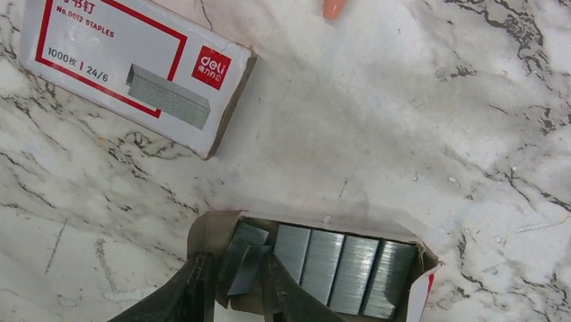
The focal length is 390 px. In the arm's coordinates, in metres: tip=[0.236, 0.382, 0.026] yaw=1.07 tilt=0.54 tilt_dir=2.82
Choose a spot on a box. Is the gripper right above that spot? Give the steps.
Box: pixel (109, 46)
Going straight down, the gripper lands at: (237, 260)
Gap right in the image ≈ -0.037 m
Gap up in the image ≈ 0.076 m
Image right, in the arm's axes = (cos(yaw), sin(yaw)) = (cos(1.07), sin(1.07)) = (0.480, 0.877)
Image up, in the arm's axes = (-sin(yaw), cos(yaw)) = (-0.877, 0.480)
Move = gap right × image right + gap up × image up = -0.037 × (0.480, 0.877) + 0.076 × (-0.877, 0.480) = (-0.084, 0.004) m
New position = tip + move = (0.236, 0.382) + (-0.084, 0.004) = (0.152, 0.386) m
Length of the move = √((-0.084)² + 0.004²) = 0.084 m
Lined up (within 0.02 m)? 0.084 ≥ 0.02, so no
